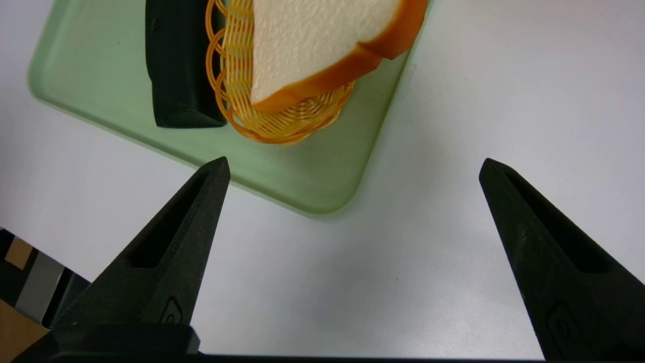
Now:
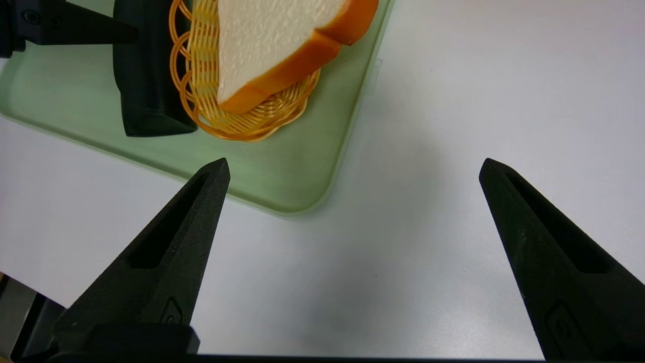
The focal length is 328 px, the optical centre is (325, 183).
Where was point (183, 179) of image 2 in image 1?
hidden
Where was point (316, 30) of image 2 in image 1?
[359, 44]
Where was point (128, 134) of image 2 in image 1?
[158, 124]
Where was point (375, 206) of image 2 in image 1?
[400, 213]
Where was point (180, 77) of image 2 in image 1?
[215, 76]
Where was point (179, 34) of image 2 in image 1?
[215, 31]
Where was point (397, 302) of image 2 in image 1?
[416, 307]
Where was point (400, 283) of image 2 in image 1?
[421, 289]
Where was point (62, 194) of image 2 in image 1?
[92, 179]
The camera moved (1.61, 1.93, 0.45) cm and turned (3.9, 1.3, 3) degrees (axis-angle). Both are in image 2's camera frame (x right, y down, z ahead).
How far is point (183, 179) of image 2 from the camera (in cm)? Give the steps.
Match in image 1: hidden, so can't triangulate
Estimated depth ≈ 28.0 cm
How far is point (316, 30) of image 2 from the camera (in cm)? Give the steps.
Match in image 1: (359, 44)
Lens distortion: small
With the camera's turn undone = (359, 44) rotated by (-3.9, -1.3, -3) degrees = (344, 69)
Parallax in y = 69 − 30 = 39 px
Pixels from centre = 69 − 183 = -114 px
Depth = (focal length × move down − pixels from centre × move ahead) / parallax = (328 × 1.93 − (-114) × 0.45) / 39 = (633.04 − (-51.3)) / 39 = 684.34 / 39 = 17.5 cm
